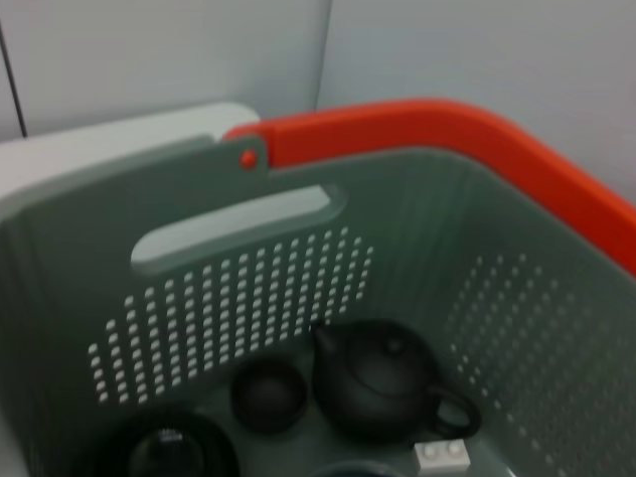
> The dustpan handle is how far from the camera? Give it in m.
I don't see the dustpan handle anywhere in the frame.
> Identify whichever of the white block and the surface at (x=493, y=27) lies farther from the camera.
The surface at (x=493, y=27).
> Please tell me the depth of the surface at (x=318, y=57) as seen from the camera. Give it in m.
About 0.667 m.
